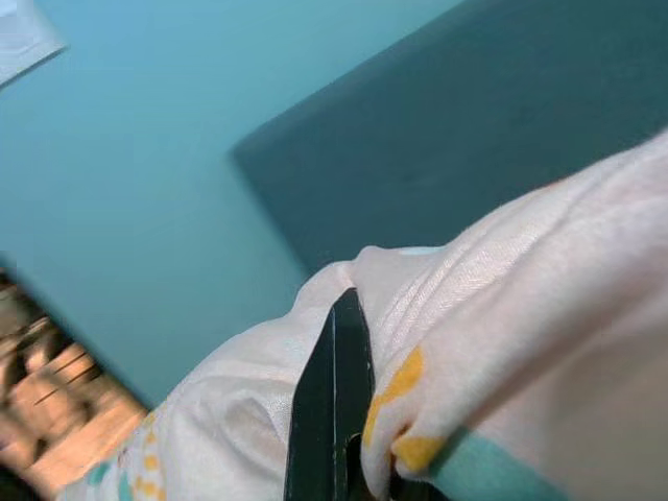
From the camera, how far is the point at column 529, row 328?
6.4 cm

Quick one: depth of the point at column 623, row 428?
6.1 cm

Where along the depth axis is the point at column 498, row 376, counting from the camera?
6.1 cm

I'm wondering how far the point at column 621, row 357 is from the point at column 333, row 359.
4.7 cm

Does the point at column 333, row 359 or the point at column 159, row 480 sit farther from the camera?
The point at column 159, row 480

